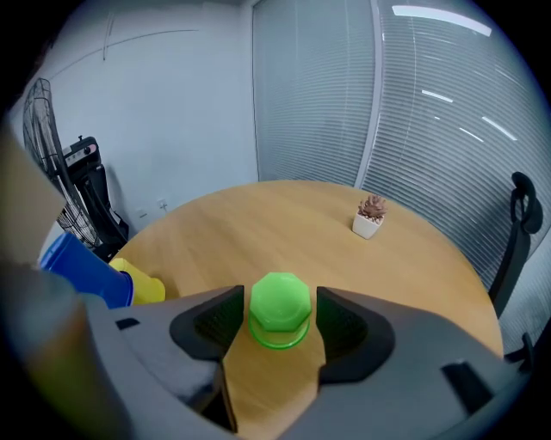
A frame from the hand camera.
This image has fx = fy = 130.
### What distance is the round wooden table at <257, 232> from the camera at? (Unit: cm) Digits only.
26.3

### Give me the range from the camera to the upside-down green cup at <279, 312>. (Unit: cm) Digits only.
8.2

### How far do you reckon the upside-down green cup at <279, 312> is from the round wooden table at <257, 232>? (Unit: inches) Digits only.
7.5

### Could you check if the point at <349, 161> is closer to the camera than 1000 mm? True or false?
True.

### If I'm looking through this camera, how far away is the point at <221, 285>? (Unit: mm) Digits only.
172

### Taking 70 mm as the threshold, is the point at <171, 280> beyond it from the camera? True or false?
True.

